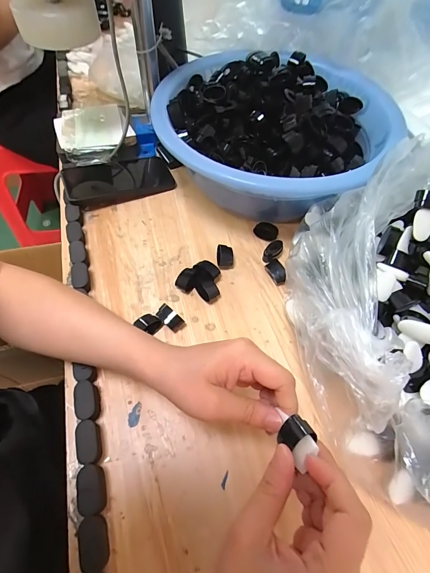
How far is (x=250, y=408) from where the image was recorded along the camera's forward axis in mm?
222

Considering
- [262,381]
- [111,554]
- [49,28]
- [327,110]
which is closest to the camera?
[262,381]

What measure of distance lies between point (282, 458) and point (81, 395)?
0.20m

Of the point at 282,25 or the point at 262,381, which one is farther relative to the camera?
the point at 282,25

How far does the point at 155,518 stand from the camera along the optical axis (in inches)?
10.21

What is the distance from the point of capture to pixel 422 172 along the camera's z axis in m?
0.34

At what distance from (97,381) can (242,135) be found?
16.38 inches

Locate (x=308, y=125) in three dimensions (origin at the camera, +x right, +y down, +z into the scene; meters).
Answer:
(0.141, -0.242, 0.451)

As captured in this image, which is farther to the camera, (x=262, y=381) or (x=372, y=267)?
(x=372, y=267)

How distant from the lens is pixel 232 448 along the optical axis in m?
0.29

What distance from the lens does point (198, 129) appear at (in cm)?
44.2

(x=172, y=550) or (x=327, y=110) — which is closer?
(x=172, y=550)

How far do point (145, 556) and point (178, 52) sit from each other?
0.69 m

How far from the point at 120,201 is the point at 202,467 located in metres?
0.38

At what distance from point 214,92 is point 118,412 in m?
0.47

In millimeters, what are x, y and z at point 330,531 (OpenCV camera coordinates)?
(60, 128, 157)

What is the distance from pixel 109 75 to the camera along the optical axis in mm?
629

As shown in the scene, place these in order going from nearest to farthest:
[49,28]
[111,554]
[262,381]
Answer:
[262,381], [111,554], [49,28]

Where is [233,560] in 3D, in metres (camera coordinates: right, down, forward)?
(0.010, 0.153, 0.168)

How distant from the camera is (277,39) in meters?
0.55

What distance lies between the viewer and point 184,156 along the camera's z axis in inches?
14.01

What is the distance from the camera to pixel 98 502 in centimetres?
25.2

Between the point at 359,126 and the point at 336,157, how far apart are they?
0.380ft
